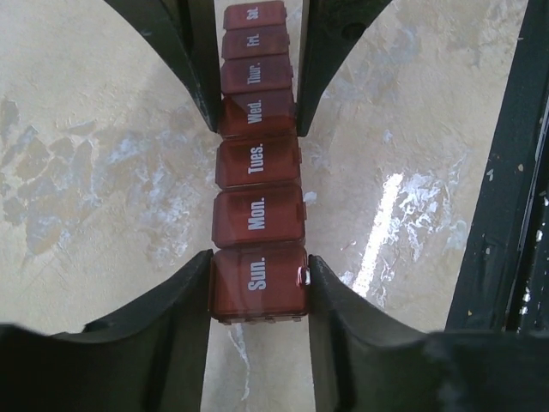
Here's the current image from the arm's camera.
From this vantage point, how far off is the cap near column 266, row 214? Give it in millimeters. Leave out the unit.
141

